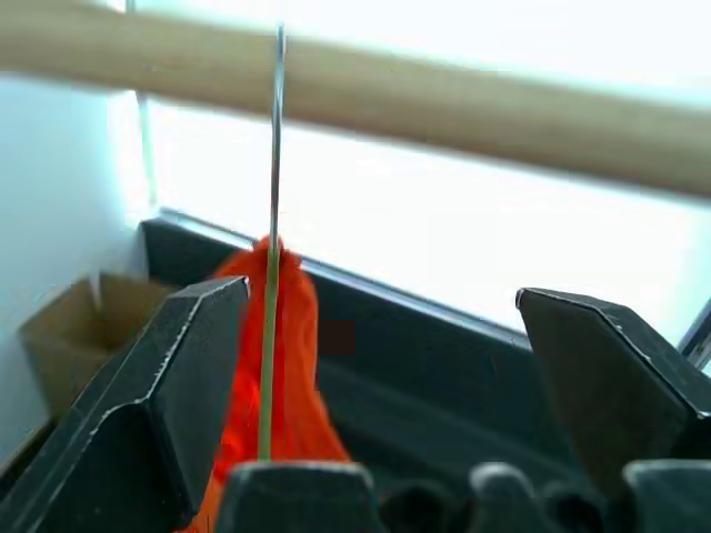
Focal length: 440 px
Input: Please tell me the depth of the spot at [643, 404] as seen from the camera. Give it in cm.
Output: It's 6.6 cm away.
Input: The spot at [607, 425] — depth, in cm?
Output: It's 7.3 cm away.
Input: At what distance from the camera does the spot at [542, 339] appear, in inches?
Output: Close to 3.8 in.
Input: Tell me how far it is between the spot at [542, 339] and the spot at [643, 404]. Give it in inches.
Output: ~1.2 in
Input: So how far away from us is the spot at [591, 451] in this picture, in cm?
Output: It's about 7.7 cm away.
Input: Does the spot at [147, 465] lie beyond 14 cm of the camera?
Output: No
